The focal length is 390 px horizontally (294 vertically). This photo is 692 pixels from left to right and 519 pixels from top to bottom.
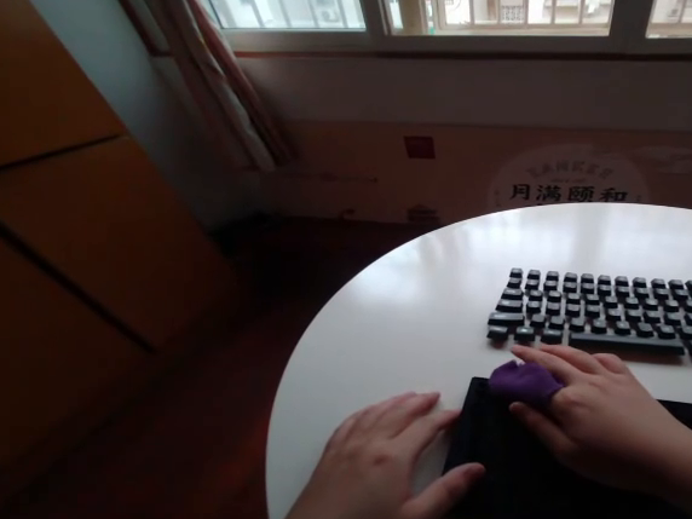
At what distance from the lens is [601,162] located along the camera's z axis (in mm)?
1096

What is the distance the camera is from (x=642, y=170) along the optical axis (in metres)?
1.035

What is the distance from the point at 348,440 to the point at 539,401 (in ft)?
0.479

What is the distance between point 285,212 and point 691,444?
5.538 feet

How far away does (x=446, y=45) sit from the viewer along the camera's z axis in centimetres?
112.8

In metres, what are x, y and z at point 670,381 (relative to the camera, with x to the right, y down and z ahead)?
(0.280, 0.151, 0.276)

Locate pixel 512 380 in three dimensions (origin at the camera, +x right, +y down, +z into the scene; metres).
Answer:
(0.131, 0.135, 0.300)

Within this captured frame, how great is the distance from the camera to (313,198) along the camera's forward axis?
1.796 metres

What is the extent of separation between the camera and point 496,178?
1.313 metres

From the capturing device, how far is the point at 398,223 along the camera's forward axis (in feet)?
5.414

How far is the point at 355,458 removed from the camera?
28.5 centimetres

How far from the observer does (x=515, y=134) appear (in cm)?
117.7

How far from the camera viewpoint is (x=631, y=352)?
323mm

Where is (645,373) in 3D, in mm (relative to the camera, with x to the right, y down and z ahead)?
(267, 146, 294)
